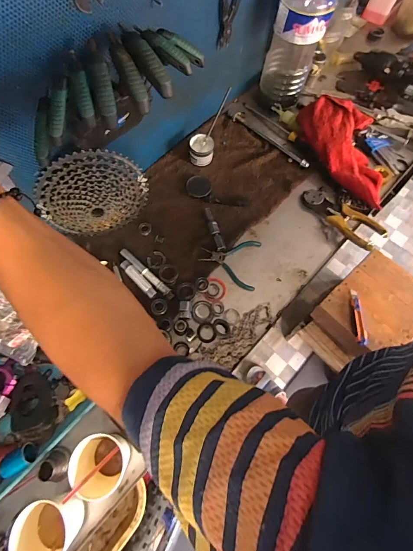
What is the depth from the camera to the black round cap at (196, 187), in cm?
69.8
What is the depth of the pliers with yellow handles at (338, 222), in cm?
64.7
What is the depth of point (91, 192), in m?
0.547
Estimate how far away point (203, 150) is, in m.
0.694
